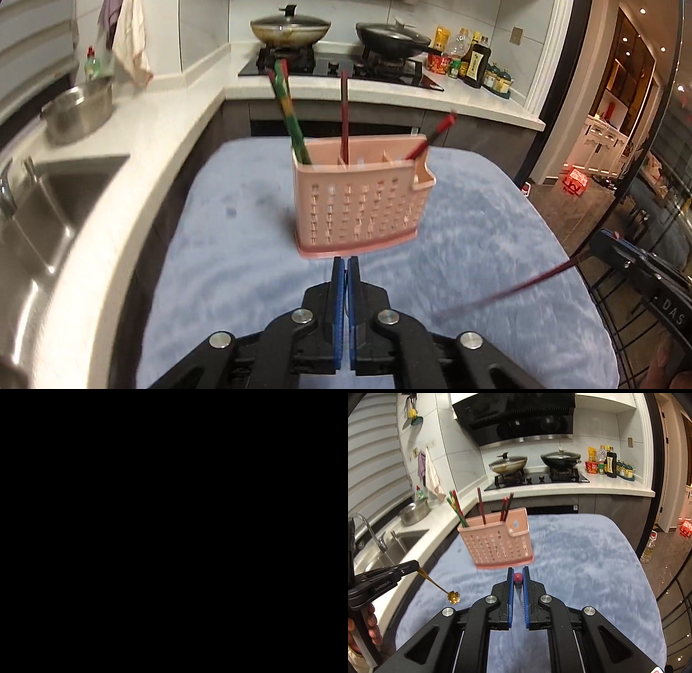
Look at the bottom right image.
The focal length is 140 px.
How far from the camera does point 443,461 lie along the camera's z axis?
2.578ft

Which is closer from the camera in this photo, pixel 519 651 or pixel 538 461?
pixel 519 651

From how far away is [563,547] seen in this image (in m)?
0.42

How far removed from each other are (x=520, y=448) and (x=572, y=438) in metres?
0.52

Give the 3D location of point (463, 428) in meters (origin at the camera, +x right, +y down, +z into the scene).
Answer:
(-0.488, -0.919, 0.902)

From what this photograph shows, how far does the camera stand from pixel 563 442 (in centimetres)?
109.5

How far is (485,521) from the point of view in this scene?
39.6 cm

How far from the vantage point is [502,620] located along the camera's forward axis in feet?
0.21

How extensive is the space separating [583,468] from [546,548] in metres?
1.15

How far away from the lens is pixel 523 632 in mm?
236

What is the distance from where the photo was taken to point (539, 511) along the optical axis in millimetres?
927

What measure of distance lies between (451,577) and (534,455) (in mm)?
1271

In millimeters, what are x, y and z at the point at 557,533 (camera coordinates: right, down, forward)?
(132, 3, 493)

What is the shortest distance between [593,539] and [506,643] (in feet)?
1.32

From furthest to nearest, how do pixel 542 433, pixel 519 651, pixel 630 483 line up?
pixel 542 433, pixel 630 483, pixel 519 651

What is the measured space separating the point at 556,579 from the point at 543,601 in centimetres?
28.2

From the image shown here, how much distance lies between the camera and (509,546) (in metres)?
0.37

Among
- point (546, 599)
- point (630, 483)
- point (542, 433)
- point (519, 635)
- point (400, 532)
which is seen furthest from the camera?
point (542, 433)

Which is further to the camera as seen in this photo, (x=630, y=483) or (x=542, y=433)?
(x=542, y=433)

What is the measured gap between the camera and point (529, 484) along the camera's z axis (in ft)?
3.06

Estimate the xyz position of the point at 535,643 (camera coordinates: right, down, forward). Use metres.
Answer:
(0.030, 0.217, 0.211)

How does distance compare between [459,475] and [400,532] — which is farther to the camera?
[459,475]

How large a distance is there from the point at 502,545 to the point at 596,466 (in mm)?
1163
